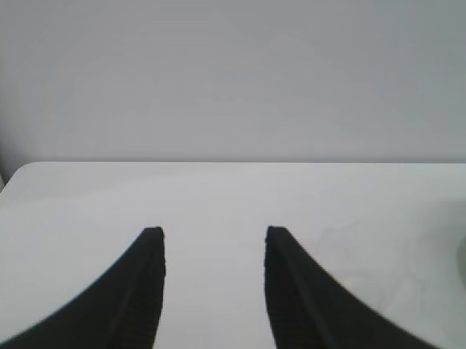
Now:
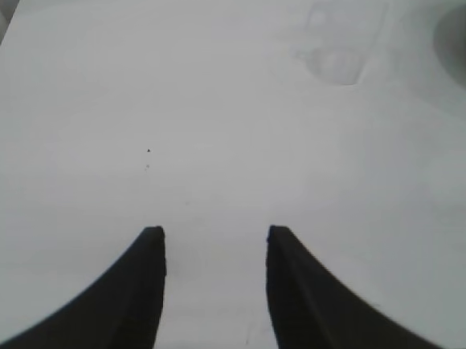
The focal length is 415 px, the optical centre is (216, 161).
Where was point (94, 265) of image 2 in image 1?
out of view
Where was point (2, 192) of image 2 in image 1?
out of view
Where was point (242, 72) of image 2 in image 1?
[239, 296]
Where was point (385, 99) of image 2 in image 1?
hidden
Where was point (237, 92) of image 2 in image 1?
[233, 325]
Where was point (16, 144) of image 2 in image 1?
out of view
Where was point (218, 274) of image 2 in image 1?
out of view
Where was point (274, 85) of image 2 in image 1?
hidden
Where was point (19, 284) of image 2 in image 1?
out of view
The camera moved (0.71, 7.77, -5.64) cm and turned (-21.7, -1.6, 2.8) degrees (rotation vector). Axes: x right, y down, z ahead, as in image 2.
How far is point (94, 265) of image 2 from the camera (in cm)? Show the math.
Match in image 1: out of view, so can't triangulate
Depth ≈ 37.5 cm
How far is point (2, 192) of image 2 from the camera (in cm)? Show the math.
Match in image 1: out of view, so can't triangulate
Depth ≈ 42.1 cm
